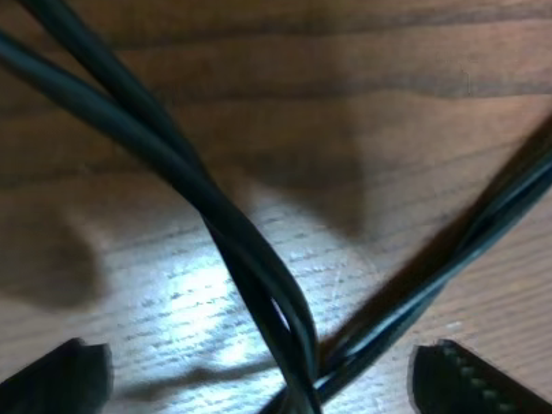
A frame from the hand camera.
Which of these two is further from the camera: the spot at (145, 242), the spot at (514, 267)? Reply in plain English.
The spot at (514, 267) is the more distant one.
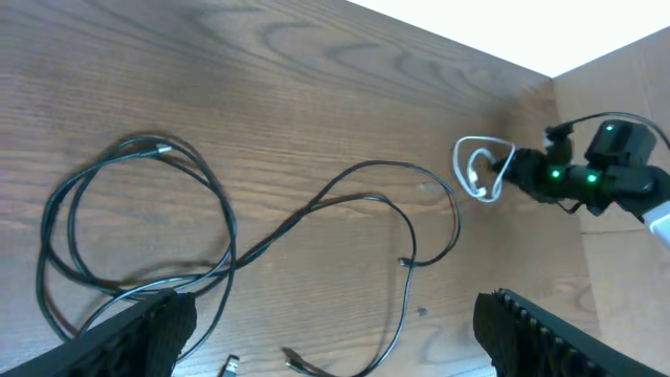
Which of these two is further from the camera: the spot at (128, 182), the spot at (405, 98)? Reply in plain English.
The spot at (405, 98) is the more distant one.
